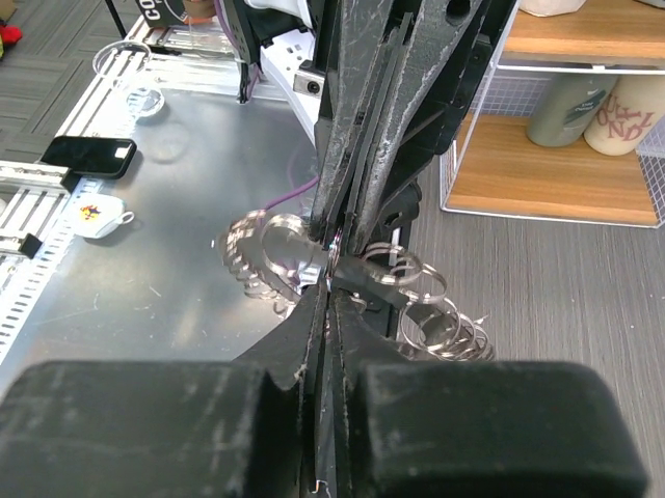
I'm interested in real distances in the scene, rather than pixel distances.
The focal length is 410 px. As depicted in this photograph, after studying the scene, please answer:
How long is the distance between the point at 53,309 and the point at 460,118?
565 mm

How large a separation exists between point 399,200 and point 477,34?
296 millimetres

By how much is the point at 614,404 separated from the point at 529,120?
0.691 m

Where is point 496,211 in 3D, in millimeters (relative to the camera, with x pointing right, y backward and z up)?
(231, -577, 53)

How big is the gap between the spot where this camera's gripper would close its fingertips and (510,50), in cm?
34.8

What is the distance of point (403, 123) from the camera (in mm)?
126

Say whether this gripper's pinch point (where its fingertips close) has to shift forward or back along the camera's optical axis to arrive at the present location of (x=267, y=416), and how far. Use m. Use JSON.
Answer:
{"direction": "back", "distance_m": 0.100}

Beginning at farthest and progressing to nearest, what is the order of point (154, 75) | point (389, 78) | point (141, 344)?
point (154, 75), point (141, 344), point (389, 78)

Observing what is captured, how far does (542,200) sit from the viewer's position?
1.886 ft

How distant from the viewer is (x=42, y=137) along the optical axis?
170.0 cm

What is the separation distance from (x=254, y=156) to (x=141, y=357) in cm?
33.3

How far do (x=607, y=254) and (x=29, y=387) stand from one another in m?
0.648

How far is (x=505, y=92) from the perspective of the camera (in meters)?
0.622

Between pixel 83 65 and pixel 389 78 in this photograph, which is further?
pixel 83 65

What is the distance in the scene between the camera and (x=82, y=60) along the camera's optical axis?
75.93 inches

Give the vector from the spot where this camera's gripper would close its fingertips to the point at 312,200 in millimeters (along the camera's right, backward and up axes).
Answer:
(-29, -448, 88)

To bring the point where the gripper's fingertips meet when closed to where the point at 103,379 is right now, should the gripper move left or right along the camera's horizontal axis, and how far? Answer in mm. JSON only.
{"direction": "left", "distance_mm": 16}

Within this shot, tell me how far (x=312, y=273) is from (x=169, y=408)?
0.106 meters

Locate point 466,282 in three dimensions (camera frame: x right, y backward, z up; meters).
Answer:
(0.173, -0.532, -0.045)

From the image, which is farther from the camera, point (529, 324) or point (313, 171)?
point (313, 171)

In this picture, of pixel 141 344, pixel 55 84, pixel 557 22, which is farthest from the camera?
pixel 55 84

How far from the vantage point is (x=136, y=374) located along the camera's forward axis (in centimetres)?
3.4

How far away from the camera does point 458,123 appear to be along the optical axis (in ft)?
0.578

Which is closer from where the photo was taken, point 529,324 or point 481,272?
point 529,324

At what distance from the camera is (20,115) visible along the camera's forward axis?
1.767 meters

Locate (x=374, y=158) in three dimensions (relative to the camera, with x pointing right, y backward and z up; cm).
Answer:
(1.3, -12.6, 2.8)

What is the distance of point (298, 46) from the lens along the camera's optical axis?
45.9 cm
